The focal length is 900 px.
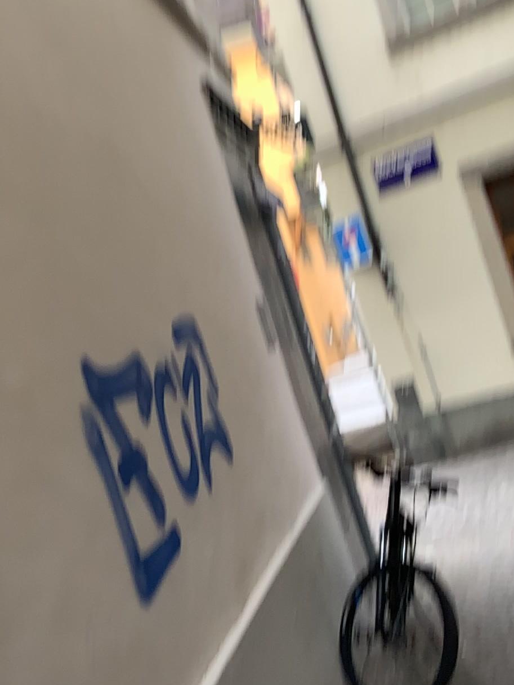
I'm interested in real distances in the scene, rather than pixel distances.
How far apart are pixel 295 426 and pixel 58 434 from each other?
3045mm

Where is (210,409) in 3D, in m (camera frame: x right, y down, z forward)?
(-0.17, 0.25, 3.40)

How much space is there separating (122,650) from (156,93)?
2814 millimetres

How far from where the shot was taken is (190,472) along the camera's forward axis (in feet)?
9.29

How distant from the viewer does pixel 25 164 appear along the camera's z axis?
7.24 feet

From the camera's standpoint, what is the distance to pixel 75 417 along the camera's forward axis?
2.05 meters

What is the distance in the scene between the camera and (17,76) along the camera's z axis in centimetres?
233

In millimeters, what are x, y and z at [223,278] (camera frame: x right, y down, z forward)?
(-157, -299, 4253)

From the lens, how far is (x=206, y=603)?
2577 millimetres

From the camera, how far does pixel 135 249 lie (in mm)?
3008

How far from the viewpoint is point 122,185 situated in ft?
10.1

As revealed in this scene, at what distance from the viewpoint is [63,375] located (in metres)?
2.05

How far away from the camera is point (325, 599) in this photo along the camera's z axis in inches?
164

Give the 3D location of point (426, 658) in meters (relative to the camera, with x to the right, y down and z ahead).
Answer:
(0.78, 1.46, 4.20)
